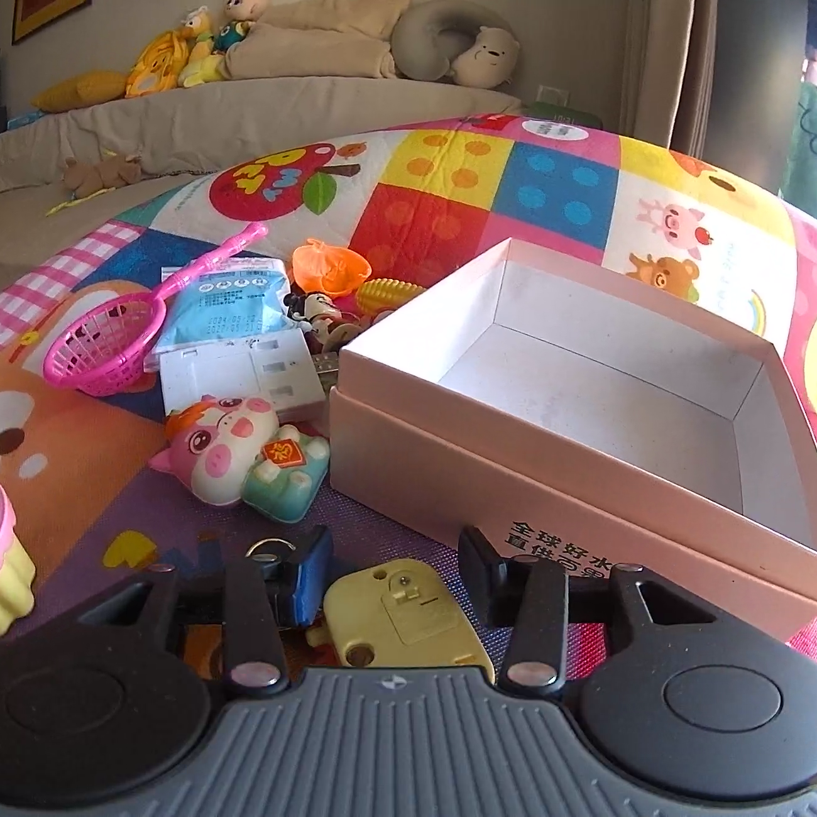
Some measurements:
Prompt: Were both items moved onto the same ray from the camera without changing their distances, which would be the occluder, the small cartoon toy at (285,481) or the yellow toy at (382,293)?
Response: The small cartoon toy

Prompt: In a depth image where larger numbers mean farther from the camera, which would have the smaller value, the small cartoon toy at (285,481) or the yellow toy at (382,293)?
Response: The small cartoon toy

